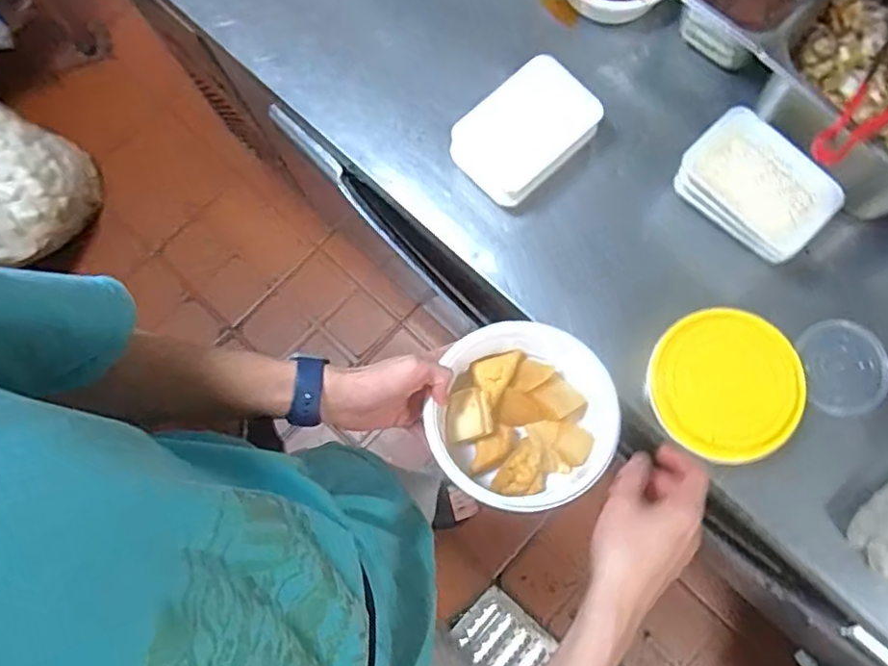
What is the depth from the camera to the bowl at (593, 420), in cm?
57.5
